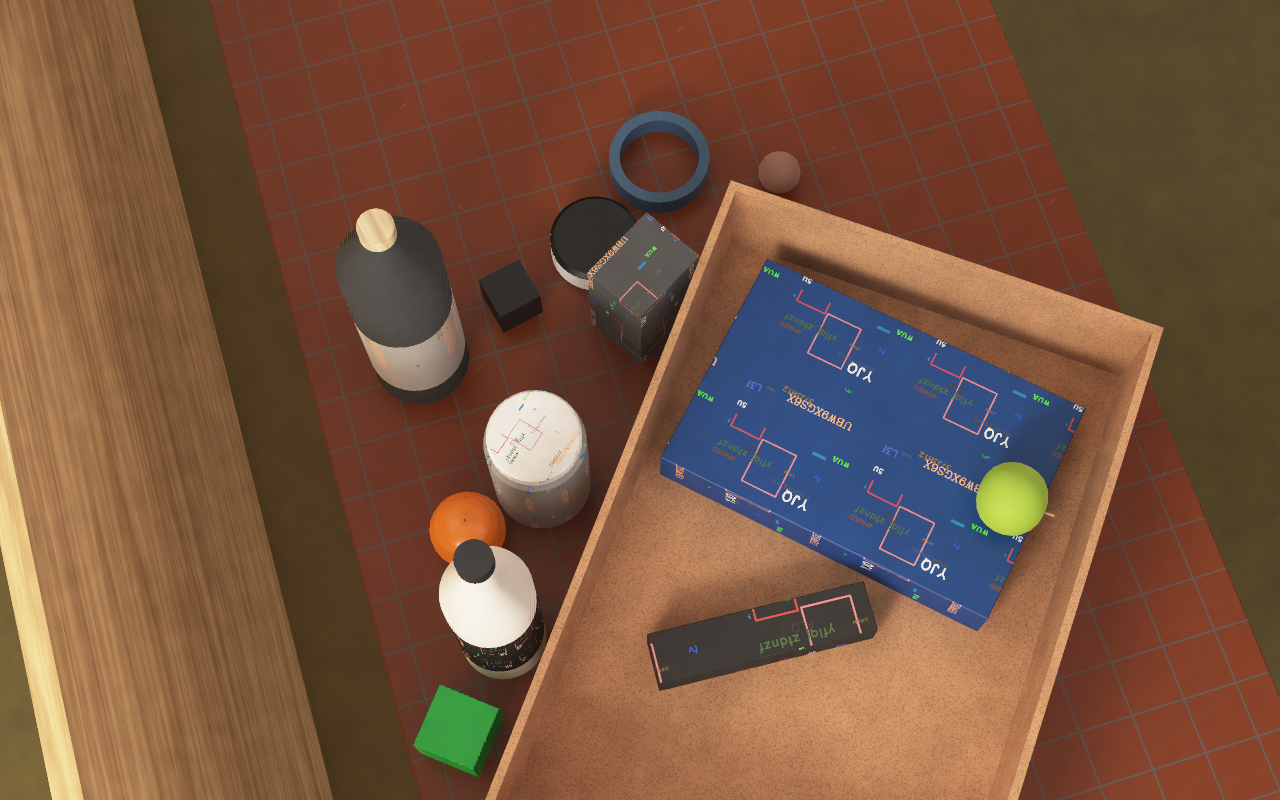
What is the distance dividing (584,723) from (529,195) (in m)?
0.510

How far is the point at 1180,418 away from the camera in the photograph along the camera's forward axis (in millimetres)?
2617

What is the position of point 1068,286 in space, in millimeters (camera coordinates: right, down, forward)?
(405, -107, 1753)

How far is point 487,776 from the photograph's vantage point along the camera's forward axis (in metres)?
1.613

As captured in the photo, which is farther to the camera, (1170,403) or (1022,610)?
(1170,403)

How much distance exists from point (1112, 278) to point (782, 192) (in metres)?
1.069

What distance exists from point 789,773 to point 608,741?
0.160 meters

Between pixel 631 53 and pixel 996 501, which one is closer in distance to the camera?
pixel 996 501

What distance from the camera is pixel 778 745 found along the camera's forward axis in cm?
161.7

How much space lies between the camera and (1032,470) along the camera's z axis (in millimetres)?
1582

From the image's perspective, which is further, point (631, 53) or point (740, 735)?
point (631, 53)

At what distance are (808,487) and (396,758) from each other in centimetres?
104.6

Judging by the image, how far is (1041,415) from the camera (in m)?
1.652

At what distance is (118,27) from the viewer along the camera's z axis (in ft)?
8.449

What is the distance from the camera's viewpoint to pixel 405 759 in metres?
2.474

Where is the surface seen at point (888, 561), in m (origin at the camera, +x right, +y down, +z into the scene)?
(0.216, 0.140, 1.611)

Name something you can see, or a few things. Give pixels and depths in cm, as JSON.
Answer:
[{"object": "box", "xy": [865, 441], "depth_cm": 164.5}, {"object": "jar", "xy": [538, 458], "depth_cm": 154.6}]

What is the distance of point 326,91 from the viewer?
5.975 ft
